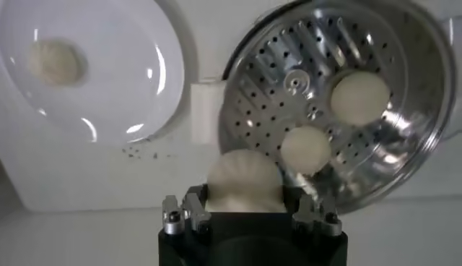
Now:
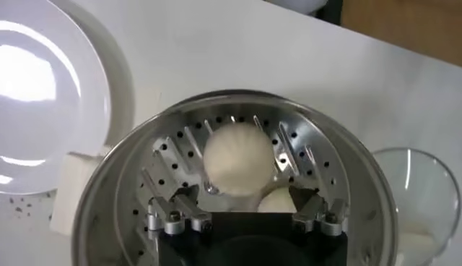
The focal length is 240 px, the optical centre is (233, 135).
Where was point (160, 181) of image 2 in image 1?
[253, 94]
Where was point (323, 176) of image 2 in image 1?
[382, 57]
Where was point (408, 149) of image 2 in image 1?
[453, 19]
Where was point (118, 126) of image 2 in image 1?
[188, 68]
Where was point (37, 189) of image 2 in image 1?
[140, 135]
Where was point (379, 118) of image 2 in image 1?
out of view
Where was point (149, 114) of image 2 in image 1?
[210, 50]
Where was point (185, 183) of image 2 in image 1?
[272, 91]
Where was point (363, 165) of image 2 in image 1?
[424, 31]
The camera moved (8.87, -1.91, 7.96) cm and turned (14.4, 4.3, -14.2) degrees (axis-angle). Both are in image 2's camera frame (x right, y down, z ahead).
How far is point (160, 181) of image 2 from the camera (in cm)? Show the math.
Match in image 1: (253, 94)
Lens distortion: small
With the camera's turn undone = (253, 94) rotated by (-14.4, -4.3, 14.2) degrees = (237, 158)
Shift in x = 237 - 160 = 77 px
Pixels from centre = 237 - 233 = 4 px
Depth = (focal length * move right - pixels from centre * move ahead) / shift = (240 * 8.87 - 4 * 7.96) / 77 = (2128.8 - 31.84) / 77 = 2096.96 / 77 = 27.2 cm
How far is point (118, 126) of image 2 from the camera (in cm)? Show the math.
Match in image 1: (188, 68)
Lens distortion: small
With the camera's turn undone = (188, 68) rotated by (-14.4, -4.3, 14.2) degrees = (182, 118)
Shift in x = 182 - 118 = 64 px
Pixels from centre = 182 - 233 = -51 px
Depth = (focal length * move right - pixels from centre * move ahead) / shift = (240 * 8.87 - (-51) * 7.96) / 64 = (2128.8 - (-405.96)) / 64 = 2534.76 / 64 = 39.6 cm
